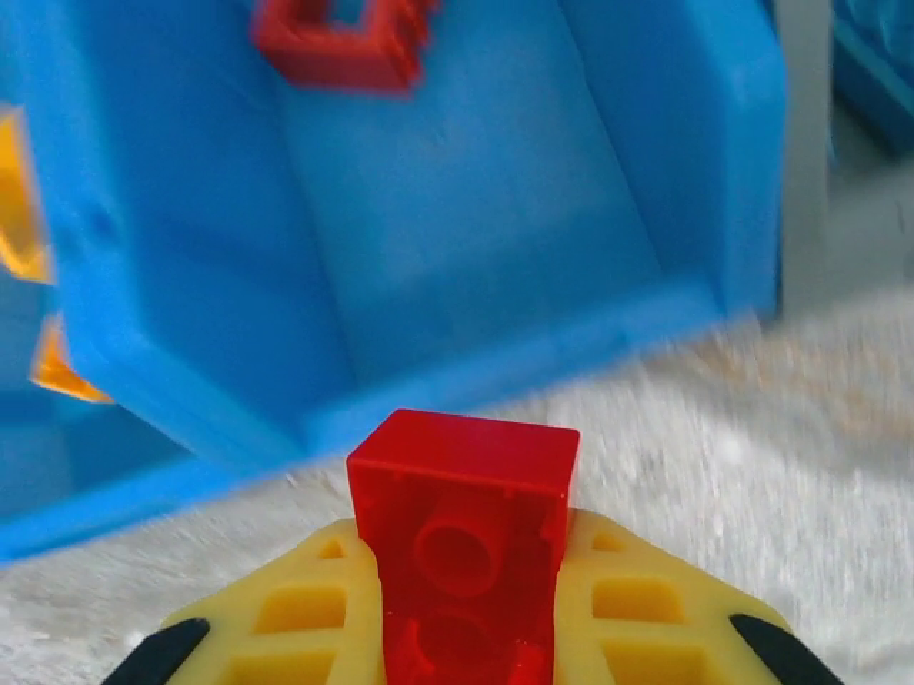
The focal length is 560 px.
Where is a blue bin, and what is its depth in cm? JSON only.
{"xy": [290, 264], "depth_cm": 20.6}
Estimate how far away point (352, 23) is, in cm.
24.3
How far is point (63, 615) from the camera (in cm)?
25.6
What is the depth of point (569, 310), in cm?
21.0
